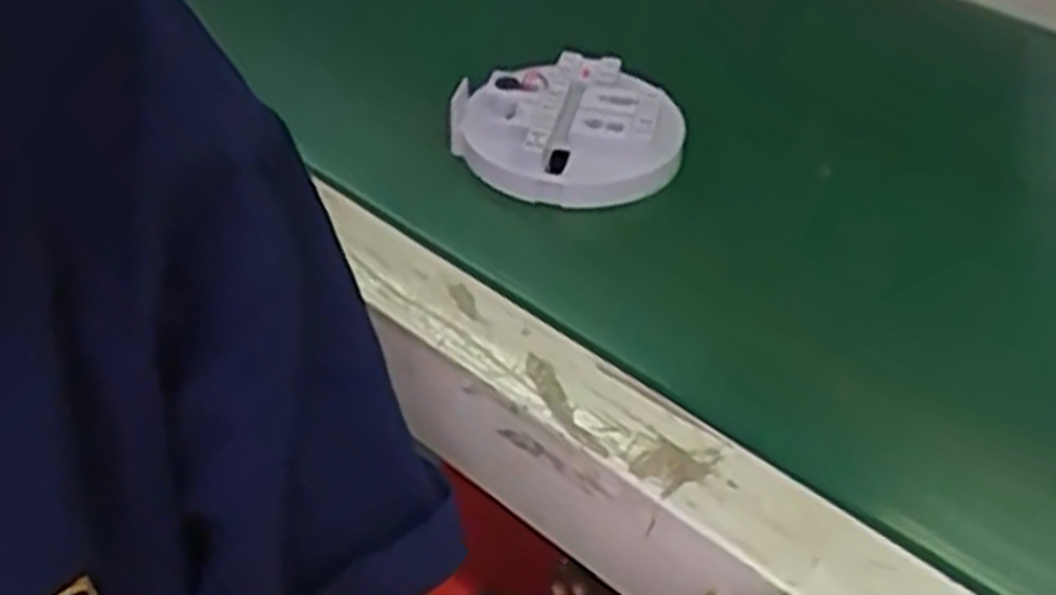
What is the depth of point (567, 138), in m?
0.49
